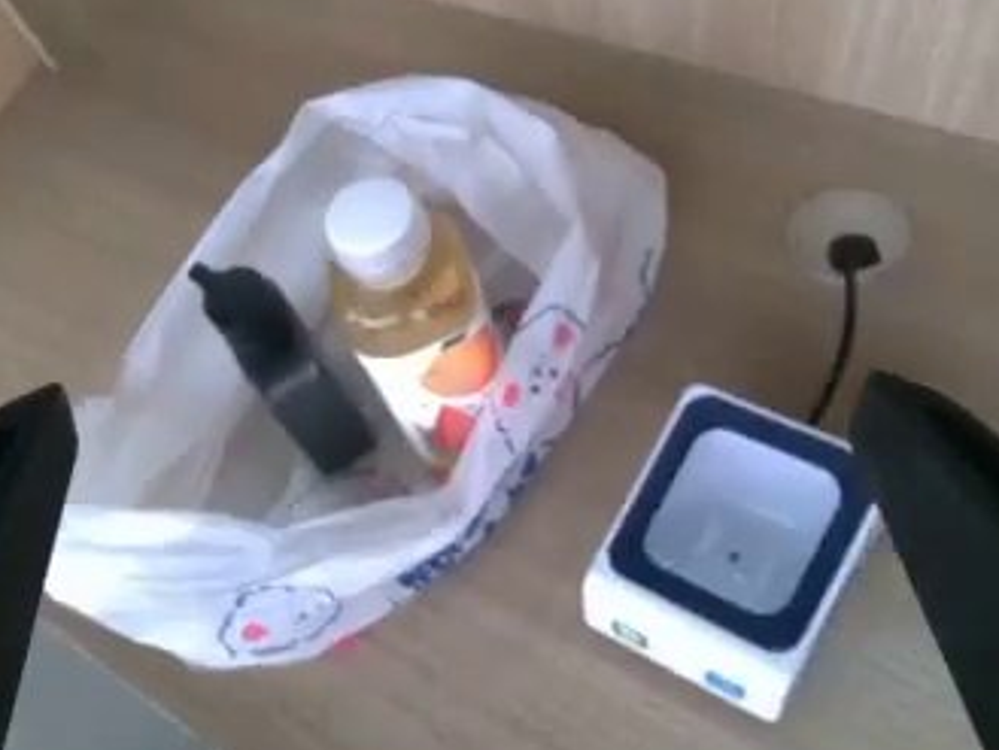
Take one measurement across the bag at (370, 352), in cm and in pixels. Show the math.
True span ≈ 31.1 cm
Opposite edges: (154, 645), (551, 108)
Span in pixels = √((551 − 154)² + (645 − 108)²) = 668 px
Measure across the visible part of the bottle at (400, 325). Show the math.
True span ≈ 5.8 cm
Opposite edges: (351, 343), (485, 295)
Span in pixels = √((485 − 351)² + (343 − 295)²) = 142 px
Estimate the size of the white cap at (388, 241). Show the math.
True span ≈ 4.2 cm
Opposite edges: (339, 192), (418, 271)
Span in pixels = √((418 − 339)² + (271 − 192)²) = 112 px
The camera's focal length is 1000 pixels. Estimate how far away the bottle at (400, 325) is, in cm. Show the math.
Distance from the camera = focal length × true span ÷ span in pixels = 1000 × 5.8 ÷ 142 = 40.8 cm
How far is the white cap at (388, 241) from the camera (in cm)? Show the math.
Distance from the camera = focal length × true span ÷ span in pixels = 1000 × 4.2 ÷ 112 = 37.5 cm
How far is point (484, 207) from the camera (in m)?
0.494
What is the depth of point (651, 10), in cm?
55.2
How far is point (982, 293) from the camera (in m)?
0.471
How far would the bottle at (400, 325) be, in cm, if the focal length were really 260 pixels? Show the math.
Distance from the camera = focal length × true span ÷ span in pixels = 260 × 5.8 ÷ 142 = 10.6 cm
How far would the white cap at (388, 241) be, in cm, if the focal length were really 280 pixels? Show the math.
Distance from the camera = focal length × true span ÷ span in pixels = 280 × 4.2 ÷ 112 = 10.5 cm
